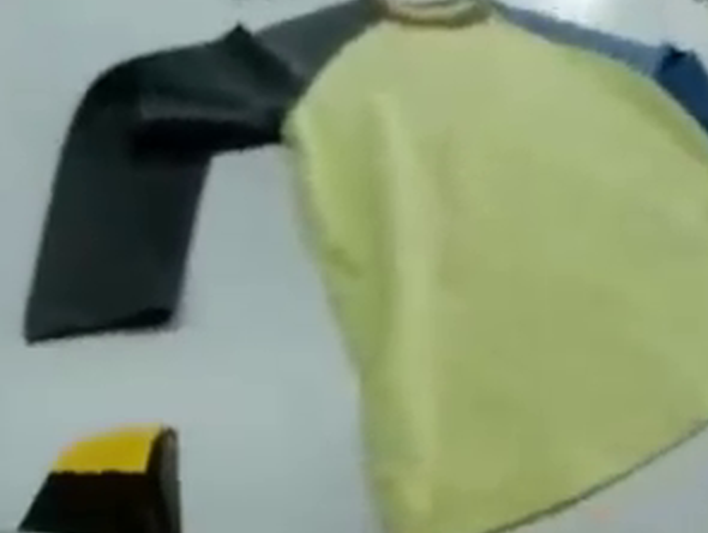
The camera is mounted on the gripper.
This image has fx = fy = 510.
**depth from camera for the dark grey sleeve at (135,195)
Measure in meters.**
0.267 m.

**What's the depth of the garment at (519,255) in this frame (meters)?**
0.261 m.

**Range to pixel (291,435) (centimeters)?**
19.9 cm.

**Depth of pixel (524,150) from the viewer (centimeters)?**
31.5 cm.

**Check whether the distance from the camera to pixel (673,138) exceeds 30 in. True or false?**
False.

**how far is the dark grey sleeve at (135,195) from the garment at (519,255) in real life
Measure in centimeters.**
21.4 cm.

